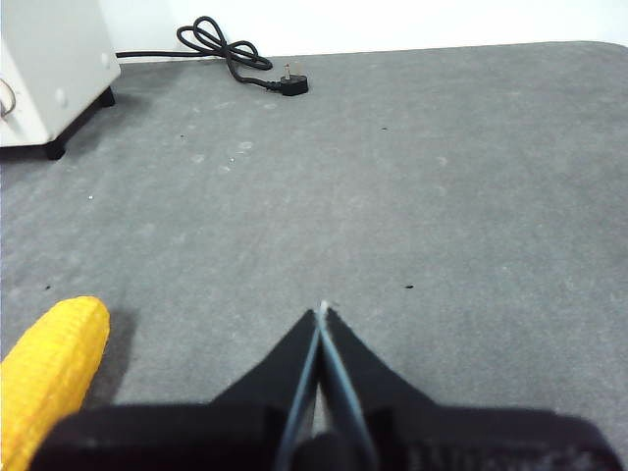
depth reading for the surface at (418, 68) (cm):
63
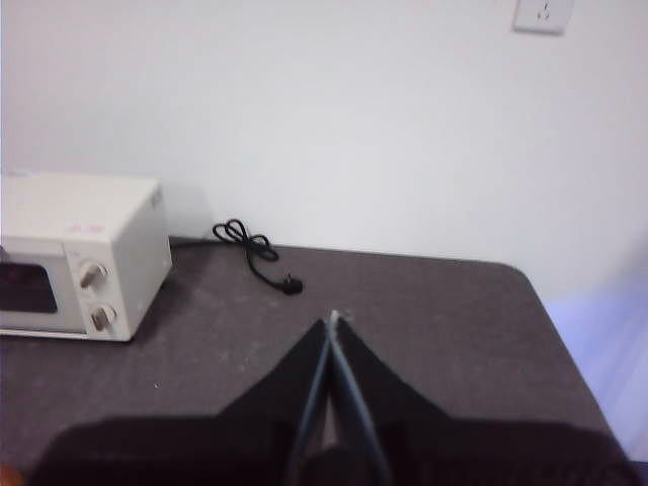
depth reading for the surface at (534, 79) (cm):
80
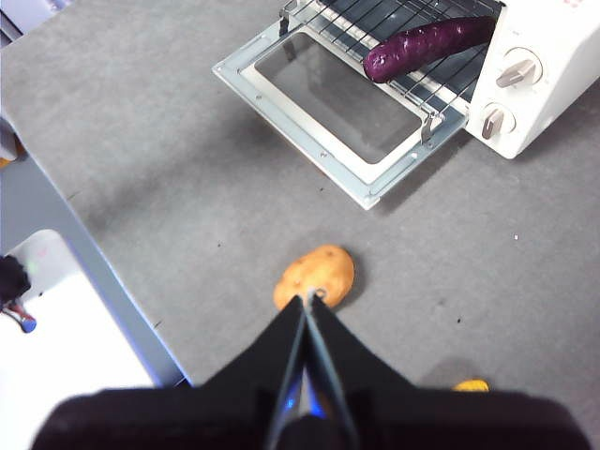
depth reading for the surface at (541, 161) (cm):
50
